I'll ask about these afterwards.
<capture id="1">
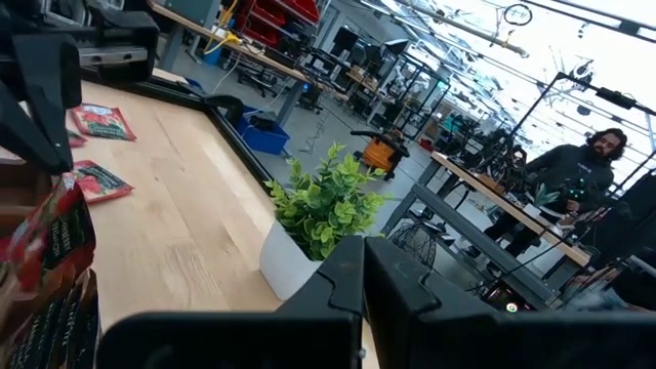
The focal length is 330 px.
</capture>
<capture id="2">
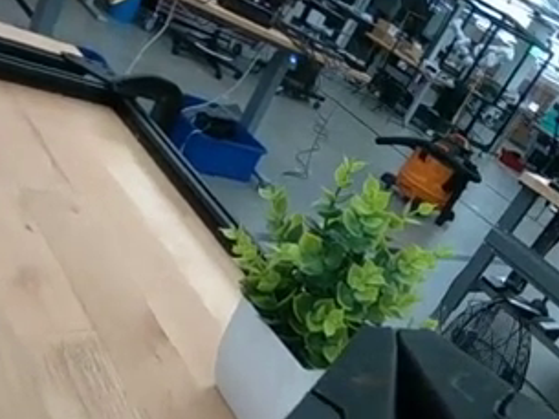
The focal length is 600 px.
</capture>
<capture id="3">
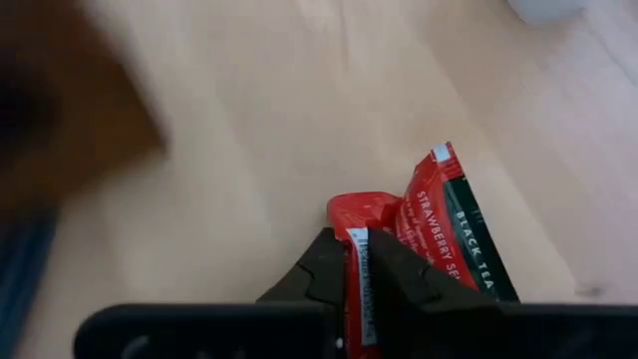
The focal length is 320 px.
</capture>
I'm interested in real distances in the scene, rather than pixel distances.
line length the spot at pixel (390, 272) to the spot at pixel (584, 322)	0.04 metres
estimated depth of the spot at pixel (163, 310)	0.03 metres
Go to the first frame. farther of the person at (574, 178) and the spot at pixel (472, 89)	the spot at pixel (472, 89)
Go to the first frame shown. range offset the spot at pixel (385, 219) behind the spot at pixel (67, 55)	2.73 metres
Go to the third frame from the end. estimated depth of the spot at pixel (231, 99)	0.69 metres
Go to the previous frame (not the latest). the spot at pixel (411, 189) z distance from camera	3.70 metres
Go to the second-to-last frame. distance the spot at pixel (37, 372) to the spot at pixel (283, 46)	2.53 metres
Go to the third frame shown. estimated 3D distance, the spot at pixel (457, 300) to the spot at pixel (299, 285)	0.03 metres
